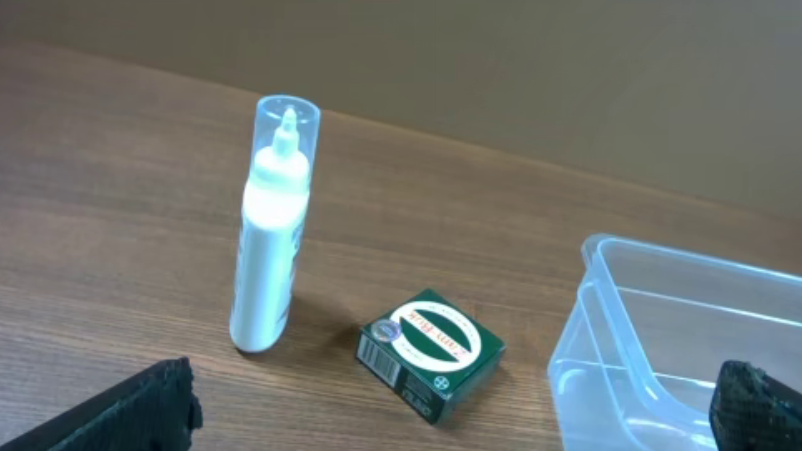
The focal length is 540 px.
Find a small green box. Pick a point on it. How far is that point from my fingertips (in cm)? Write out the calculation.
Where the fingertips would meet: at (451, 388), depth ≈ 9.5 cm
Small green box: at (431, 353), depth ≈ 30.1 cm
Ahead = object depth - fingertip depth = 30.1 - 9.5 = 20.6 cm
Right of the fingertips ≈ -1.3 cm
Down from the fingertips ≈ 5.3 cm
Total distance = √(ahead² + right² + down²) = √(20.6² + (-1.3)² + 5.3²) = 21.3 cm
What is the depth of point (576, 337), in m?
0.319
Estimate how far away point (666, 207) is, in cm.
63.2
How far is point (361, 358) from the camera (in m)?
0.312
